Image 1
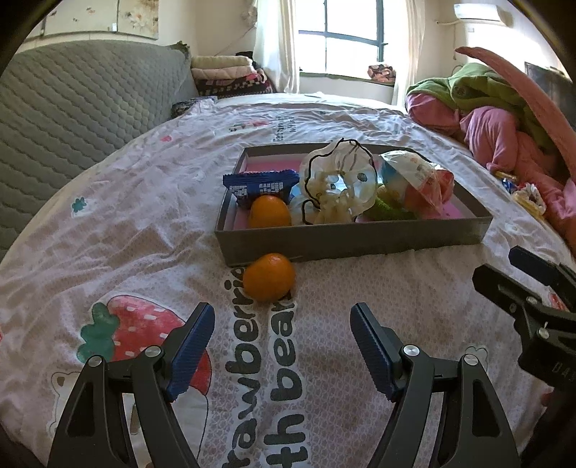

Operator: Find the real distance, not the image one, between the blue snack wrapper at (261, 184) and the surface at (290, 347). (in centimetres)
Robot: Approx. 13.8 centimeters
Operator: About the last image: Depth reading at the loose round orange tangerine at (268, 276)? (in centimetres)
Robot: Approx. 14.8 centimeters
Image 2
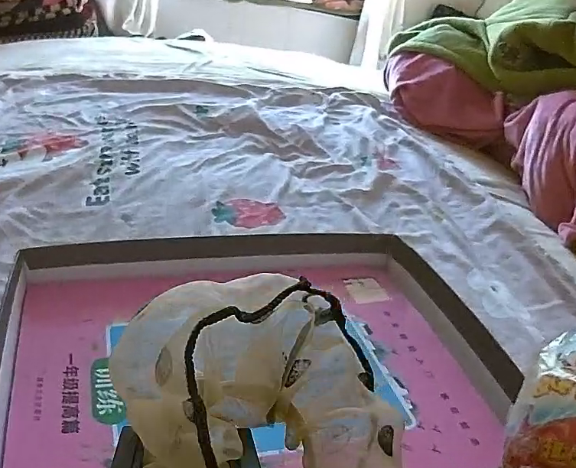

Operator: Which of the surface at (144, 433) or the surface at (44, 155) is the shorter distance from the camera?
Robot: The surface at (144, 433)
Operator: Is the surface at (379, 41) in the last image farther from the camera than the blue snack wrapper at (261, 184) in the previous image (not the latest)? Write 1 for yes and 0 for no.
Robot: 1
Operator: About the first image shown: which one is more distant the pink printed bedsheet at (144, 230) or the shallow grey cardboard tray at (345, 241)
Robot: The pink printed bedsheet
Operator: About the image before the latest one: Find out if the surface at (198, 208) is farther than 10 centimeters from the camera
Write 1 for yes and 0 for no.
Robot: 1
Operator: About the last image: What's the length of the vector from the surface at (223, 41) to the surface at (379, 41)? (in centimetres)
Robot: Approx. 96.7 centimeters
